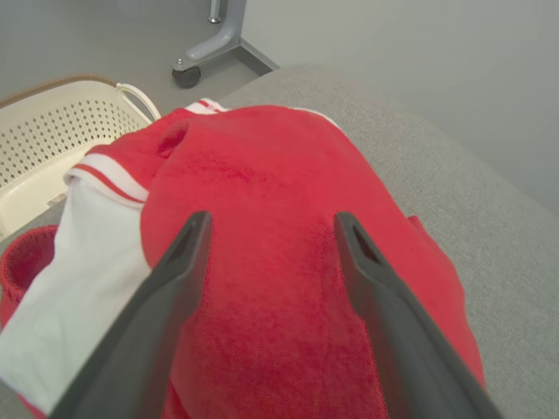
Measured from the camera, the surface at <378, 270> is 0.08 meters away.
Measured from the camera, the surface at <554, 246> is 0.28 meters away.
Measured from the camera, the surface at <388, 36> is 0.58 meters away.
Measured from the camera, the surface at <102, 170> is 0.14 meters away.
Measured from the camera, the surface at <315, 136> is 0.15 meters away.
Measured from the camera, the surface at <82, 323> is 0.11 meters away.
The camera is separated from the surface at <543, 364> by 0.22 meters.
